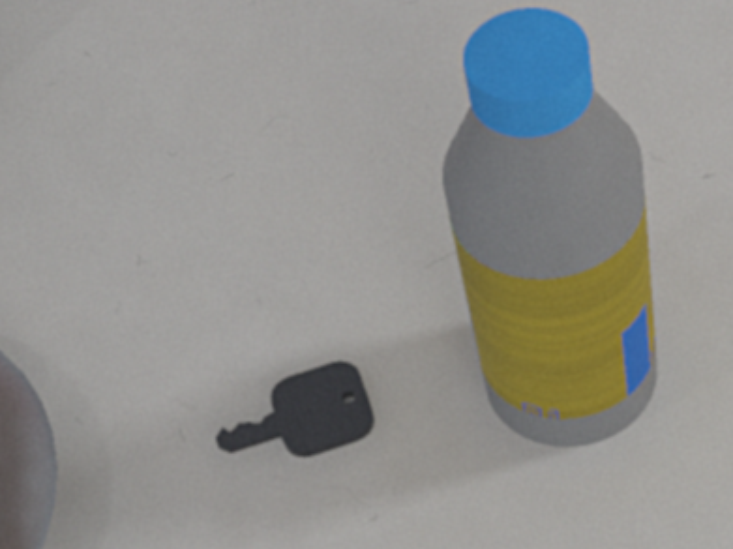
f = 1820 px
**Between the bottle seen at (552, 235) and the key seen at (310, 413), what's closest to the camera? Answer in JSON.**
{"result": "bottle"}

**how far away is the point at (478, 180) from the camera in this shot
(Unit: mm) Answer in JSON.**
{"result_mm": 444}

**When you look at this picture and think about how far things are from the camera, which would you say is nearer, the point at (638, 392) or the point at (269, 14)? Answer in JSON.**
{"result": "point at (638, 392)"}

